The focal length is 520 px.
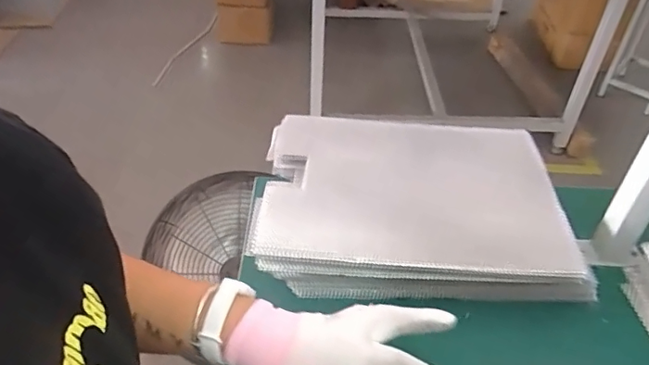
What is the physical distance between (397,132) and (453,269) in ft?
0.733

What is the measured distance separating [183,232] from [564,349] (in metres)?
0.842

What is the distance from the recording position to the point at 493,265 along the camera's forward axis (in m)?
0.527

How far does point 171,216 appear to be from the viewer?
3.839 ft

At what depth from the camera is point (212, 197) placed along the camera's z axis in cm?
115.6

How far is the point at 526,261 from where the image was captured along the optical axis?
52.2 cm

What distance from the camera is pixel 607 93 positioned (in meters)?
2.193

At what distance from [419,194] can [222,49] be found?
7.014ft

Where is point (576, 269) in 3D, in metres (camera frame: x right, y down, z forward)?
(0.252, 0.087, 0.524)

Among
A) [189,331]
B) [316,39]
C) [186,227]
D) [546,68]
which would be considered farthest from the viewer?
[546,68]

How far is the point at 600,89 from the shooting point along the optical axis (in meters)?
2.211

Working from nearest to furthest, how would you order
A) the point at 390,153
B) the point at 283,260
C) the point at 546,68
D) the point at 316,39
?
1. the point at 283,260
2. the point at 390,153
3. the point at 316,39
4. the point at 546,68

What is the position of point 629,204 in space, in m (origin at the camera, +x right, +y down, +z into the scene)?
(0.341, 0.024, 0.585)

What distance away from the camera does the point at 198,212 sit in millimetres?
1149

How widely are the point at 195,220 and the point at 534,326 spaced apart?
0.780m

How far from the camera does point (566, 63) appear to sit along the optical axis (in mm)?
2398

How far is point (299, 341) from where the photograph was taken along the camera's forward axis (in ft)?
1.410

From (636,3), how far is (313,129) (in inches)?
63.51

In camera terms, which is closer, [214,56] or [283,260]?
[283,260]

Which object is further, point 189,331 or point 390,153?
point 390,153

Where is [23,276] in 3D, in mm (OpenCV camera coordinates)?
(-151, 47, 263)

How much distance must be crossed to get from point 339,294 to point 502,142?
0.289m
